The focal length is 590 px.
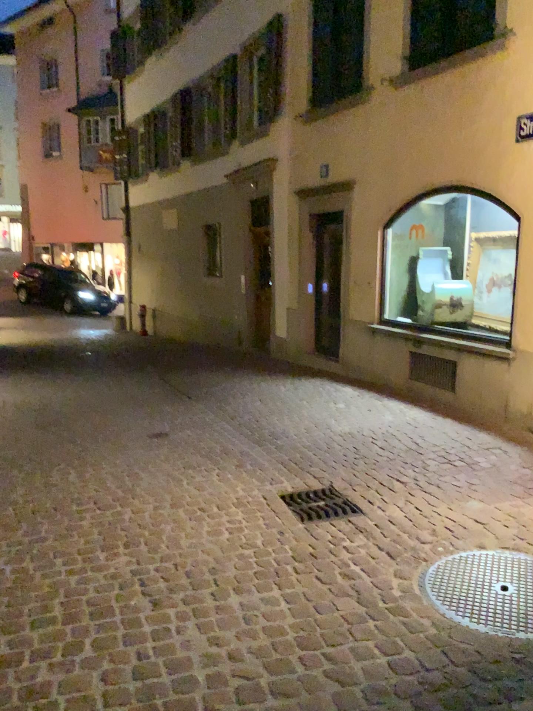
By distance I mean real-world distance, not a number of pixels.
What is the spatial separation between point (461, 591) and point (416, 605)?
24 centimetres

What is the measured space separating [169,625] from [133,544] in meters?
0.76

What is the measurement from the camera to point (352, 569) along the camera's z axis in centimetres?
273

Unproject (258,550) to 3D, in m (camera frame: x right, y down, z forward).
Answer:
(-0.04, 1.01, 2.93)

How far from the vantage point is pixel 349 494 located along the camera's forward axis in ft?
12.1

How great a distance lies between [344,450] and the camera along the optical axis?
14.9 ft

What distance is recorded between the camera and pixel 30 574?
2.63 metres

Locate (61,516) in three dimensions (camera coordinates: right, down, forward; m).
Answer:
(-1.15, 0.95, 3.30)

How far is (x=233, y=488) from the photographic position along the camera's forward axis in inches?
150

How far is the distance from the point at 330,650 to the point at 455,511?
1493 mm

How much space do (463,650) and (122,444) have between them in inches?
125

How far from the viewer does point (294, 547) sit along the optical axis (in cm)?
296

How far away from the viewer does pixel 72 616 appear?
2311mm

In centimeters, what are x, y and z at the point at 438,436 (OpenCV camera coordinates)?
(140, 71, 474)

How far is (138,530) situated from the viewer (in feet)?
10.3

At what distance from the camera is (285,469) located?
13.7 ft
